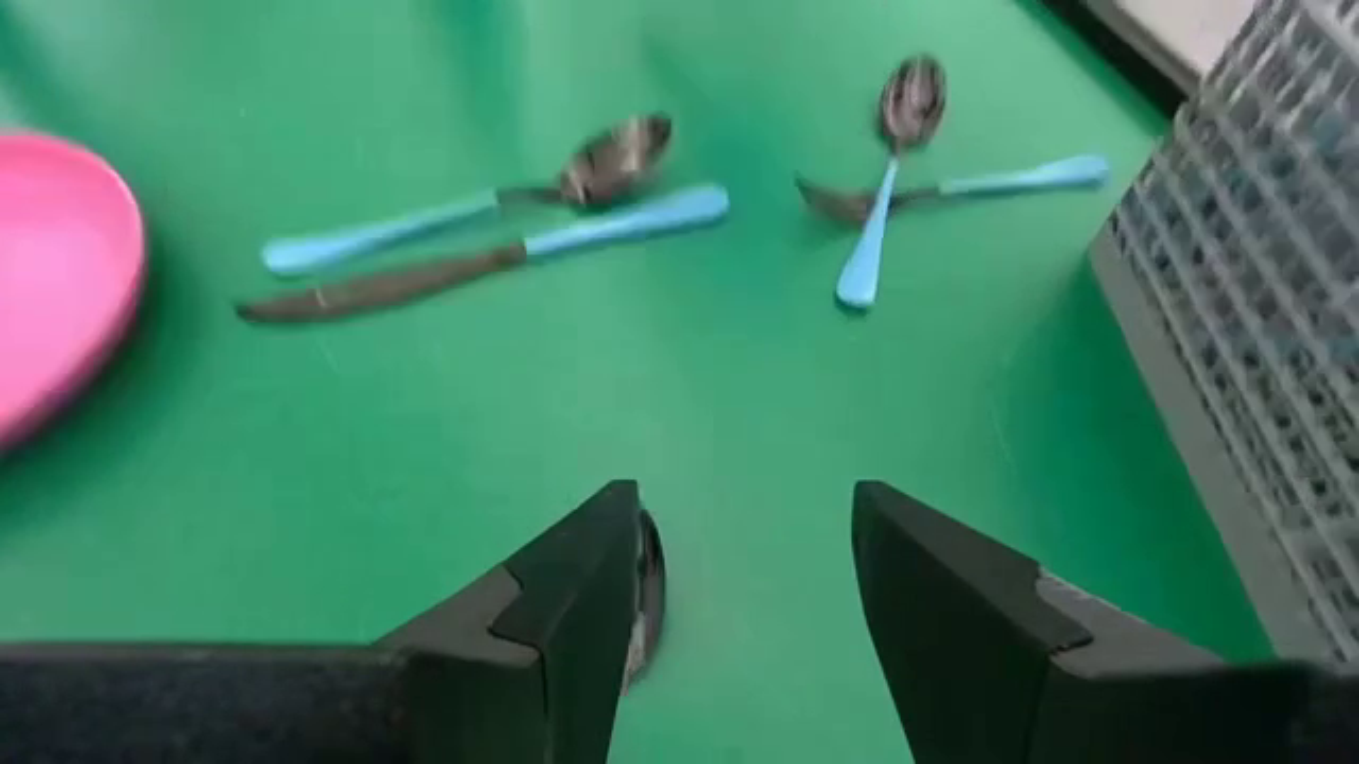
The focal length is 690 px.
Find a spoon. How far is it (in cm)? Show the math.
Pixel: (610, 166)
Edge pixels: (284, 275), (666, 145)
Apparent size = √((666 - 284)² + (275 - 145)²) = 404 px
Real size ≈ 18.8 cm
Depth = focal length · real size / apparent size = 690 · 18.8 / 404 = 32.1 cm
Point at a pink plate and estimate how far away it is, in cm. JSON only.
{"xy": [73, 262], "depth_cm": 30.8}
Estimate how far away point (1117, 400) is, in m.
0.285
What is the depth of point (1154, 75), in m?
0.385
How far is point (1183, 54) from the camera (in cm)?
38.9
